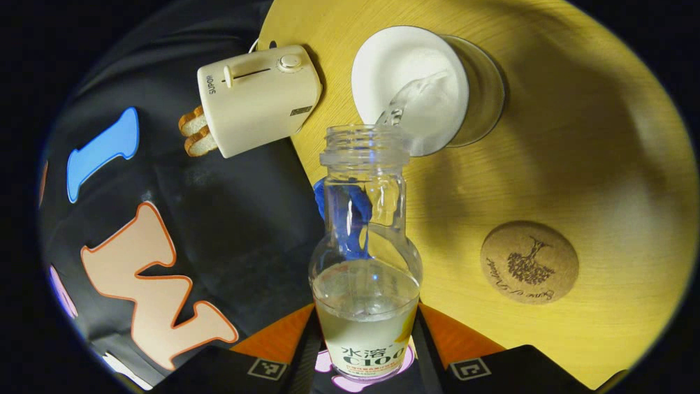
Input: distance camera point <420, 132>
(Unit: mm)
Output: 131
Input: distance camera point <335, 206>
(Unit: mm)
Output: 89
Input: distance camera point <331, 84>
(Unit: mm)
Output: 275
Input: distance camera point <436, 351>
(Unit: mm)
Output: 68
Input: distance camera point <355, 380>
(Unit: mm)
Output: 103
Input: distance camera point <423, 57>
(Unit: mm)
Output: 108
